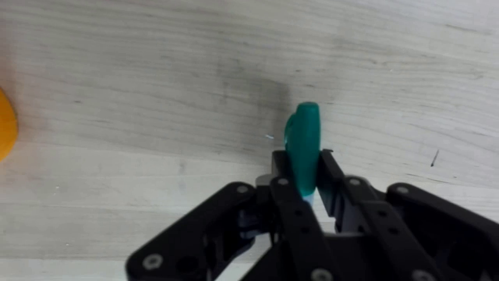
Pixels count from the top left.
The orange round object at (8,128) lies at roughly 14.6 centimetres from the camera.
